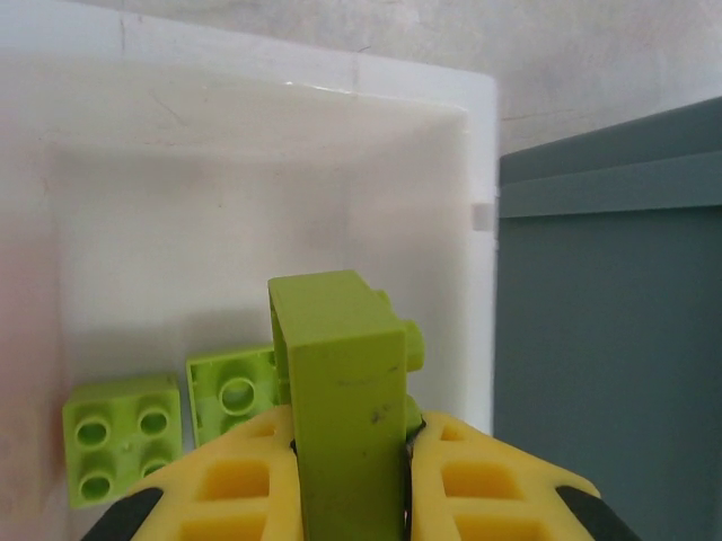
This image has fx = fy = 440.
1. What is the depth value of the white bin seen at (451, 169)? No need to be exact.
11 centimeters
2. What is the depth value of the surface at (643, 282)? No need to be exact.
14 centimeters
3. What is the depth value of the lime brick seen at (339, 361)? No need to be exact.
7 centimeters
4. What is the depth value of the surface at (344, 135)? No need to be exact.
13 centimeters
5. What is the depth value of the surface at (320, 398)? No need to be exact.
7 centimeters
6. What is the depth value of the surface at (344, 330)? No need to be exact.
7 centimeters
